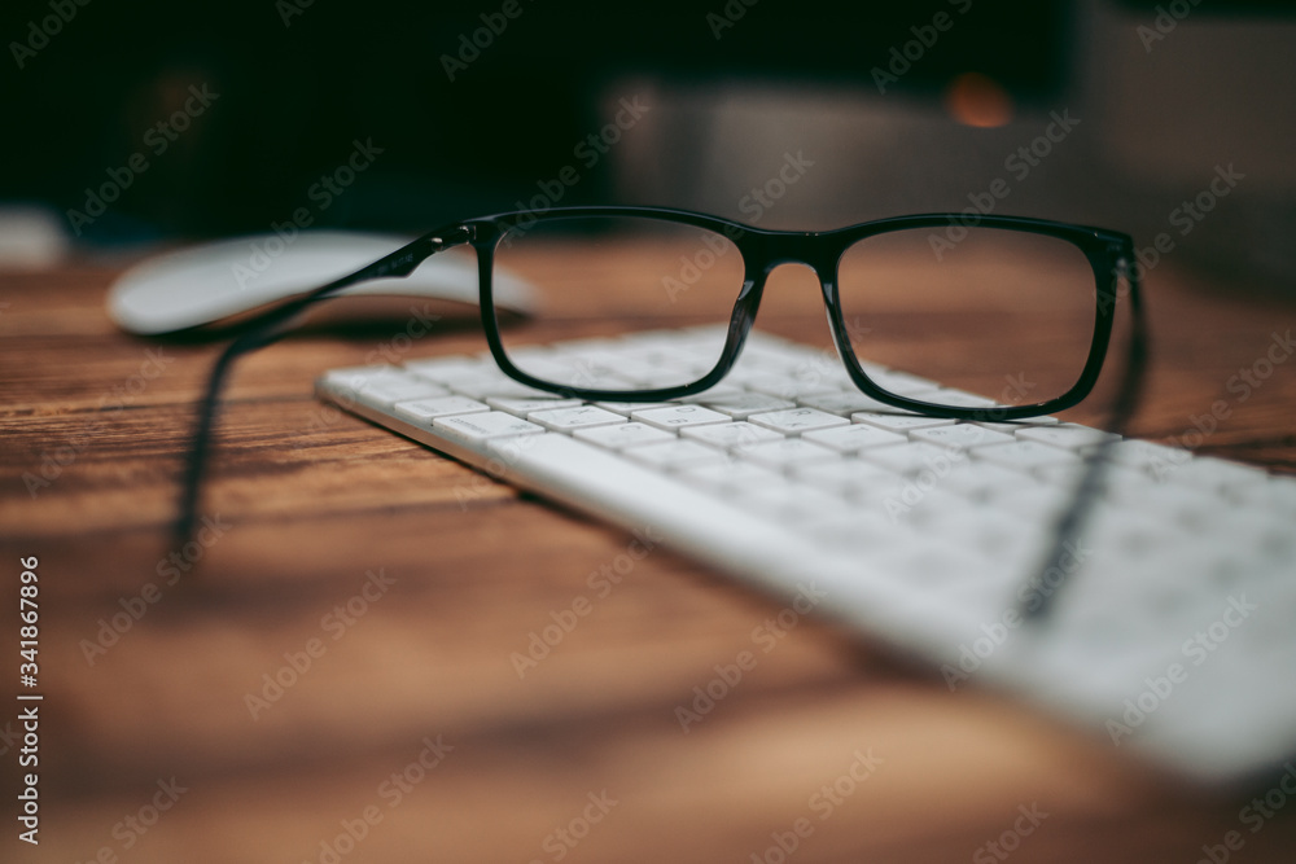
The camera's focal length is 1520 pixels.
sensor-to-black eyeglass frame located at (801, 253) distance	0.309 meters
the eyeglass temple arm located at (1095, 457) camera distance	0.253 meters
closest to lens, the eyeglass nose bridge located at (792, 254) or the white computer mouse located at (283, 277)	the eyeglass nose bridge
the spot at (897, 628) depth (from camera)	0.200 meters
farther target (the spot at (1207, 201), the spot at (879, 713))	the spot at (1207, 201)
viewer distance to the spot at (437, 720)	0.190 meters
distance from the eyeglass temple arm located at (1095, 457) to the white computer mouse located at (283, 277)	0.207 meters
